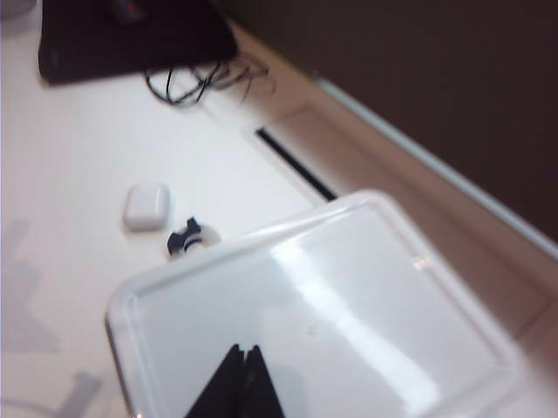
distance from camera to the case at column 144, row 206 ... 40.9 cm
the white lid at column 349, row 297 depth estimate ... 20.0 cm
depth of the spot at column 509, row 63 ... 33.4 cm
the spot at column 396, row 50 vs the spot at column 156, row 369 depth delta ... 25.5 cm
